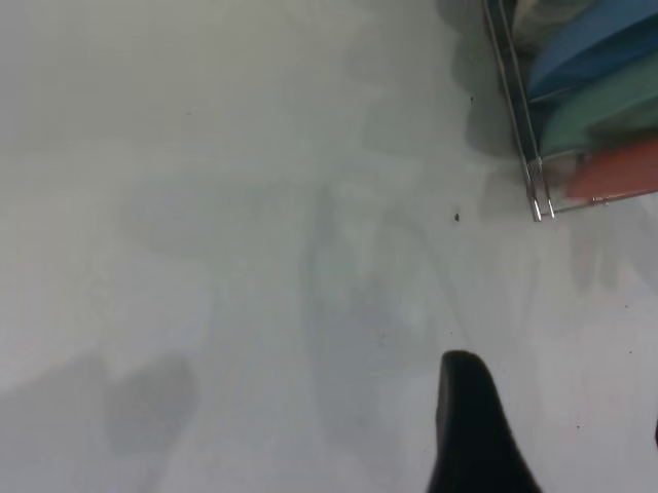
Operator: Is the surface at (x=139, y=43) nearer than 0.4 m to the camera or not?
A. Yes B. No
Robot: A. Yes
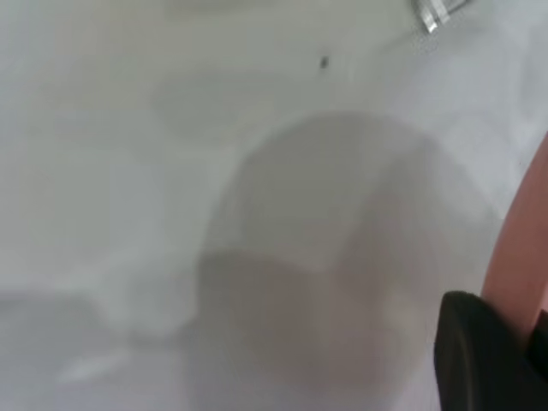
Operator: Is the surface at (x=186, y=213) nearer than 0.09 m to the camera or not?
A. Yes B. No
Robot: B. No
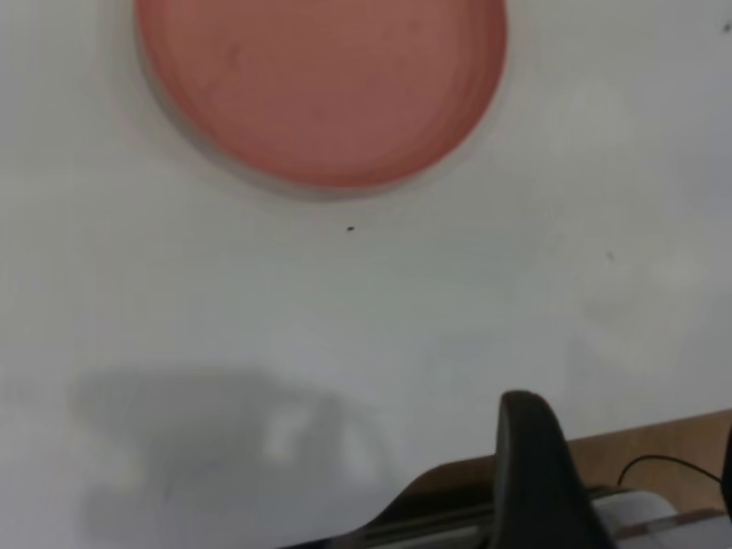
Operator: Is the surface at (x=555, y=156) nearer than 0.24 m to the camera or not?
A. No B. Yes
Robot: A. No
